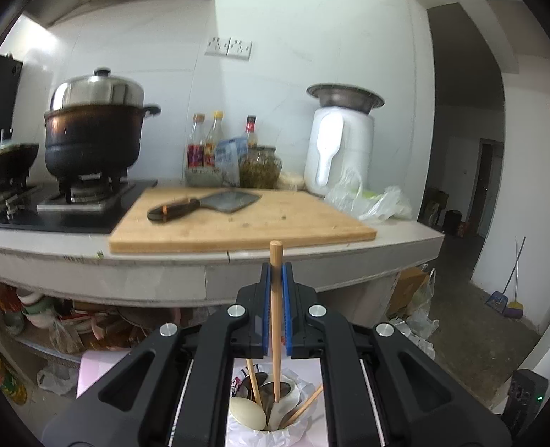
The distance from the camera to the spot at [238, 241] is 28 centimetres.
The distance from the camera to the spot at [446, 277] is 181 centimetres.
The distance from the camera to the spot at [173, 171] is 70 centimetres.
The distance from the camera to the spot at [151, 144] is 64 centimetres.
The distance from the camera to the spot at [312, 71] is 74 centimetres.
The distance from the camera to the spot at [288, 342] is 7 centimetres.
